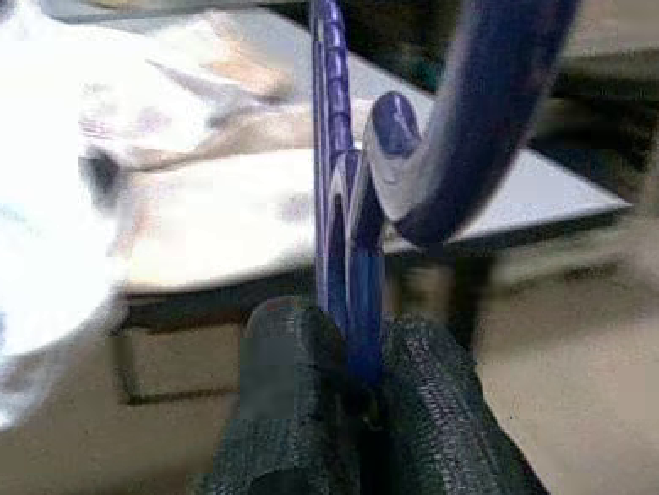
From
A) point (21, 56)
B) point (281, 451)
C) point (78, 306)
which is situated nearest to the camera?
point (281, 451)

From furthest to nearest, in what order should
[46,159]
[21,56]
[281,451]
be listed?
1. [21,56]
2. [46,159]
3. [281,451]

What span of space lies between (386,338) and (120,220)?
0.302 m

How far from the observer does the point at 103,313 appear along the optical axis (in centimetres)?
29.3

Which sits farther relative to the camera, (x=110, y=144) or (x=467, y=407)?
(x=110, y=144)

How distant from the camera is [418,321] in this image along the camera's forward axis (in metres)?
0.089

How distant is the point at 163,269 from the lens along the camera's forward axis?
33.9 cm

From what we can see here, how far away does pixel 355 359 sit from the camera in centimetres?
8.2

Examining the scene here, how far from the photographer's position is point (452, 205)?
5.8 centimetres

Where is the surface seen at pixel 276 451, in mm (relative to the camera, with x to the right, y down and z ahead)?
(-5, 19, 61)

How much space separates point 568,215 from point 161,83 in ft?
0.953

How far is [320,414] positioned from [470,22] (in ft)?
0.122

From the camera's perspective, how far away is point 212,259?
349 millimetres

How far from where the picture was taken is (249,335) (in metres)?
0.084

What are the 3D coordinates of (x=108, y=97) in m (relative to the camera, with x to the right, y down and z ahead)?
(-0.151, -0.102, 0.466)

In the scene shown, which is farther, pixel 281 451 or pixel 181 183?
pixel 181 183

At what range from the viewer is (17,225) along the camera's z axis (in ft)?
0.996

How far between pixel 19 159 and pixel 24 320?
0.110 m

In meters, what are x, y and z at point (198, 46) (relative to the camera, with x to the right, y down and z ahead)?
(-0.128, -0.195, 0.671)

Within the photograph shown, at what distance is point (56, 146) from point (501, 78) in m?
0.352

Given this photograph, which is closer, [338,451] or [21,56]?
[338,451]

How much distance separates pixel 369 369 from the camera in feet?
0.266

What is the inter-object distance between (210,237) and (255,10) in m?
0.667
